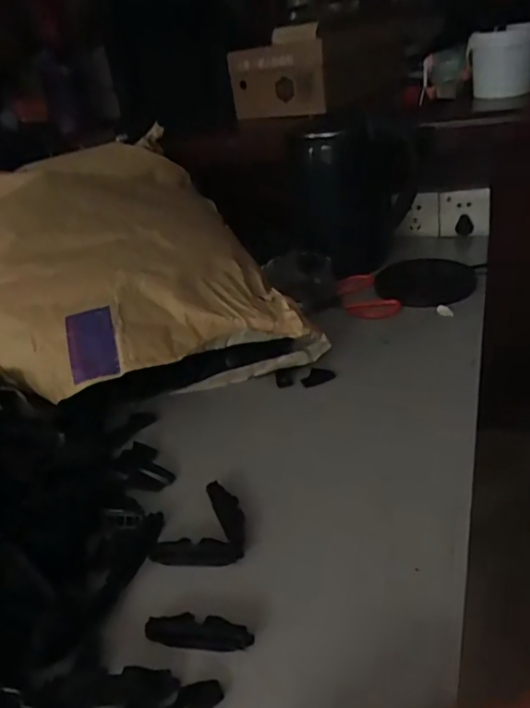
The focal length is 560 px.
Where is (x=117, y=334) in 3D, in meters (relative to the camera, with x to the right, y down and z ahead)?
(-0.168, -0.023, 0.643)

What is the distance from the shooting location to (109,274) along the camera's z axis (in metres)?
0.690

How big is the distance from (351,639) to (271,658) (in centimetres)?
5.8

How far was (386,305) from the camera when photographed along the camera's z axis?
2.698ft

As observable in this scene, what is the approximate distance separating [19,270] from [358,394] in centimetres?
44.4

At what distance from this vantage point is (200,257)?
0.746m

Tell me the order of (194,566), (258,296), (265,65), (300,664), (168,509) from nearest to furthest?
(300,664), (194,566), (168,509), (258,296), (265,65)

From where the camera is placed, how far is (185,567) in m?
0.475

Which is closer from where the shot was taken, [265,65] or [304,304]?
[304,304]

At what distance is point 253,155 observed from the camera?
42.30 inches

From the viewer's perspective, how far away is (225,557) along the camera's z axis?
47.3 cm

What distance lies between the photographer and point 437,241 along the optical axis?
3.612 ft

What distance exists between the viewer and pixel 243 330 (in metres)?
0.670

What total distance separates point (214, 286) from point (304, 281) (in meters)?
0.218

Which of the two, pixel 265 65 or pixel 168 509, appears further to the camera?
pixel 265 65

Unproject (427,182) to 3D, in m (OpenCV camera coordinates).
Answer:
(0.292, -0.307, 1.011)

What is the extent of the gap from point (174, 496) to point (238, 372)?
8.30 inches

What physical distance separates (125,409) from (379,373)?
313 mm

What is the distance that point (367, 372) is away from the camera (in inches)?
27.53

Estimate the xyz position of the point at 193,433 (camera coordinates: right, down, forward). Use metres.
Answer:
(-0.082, 0.090, 0.644)

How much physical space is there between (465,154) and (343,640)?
0.822 m

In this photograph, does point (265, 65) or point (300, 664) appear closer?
point (300, 664)

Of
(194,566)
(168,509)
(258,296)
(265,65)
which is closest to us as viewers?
(194,566)
